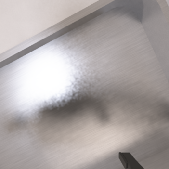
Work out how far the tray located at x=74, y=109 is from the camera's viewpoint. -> About 183 mm
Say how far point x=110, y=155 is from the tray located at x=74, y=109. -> About 57 mm
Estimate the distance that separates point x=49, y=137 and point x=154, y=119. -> About 100 mm
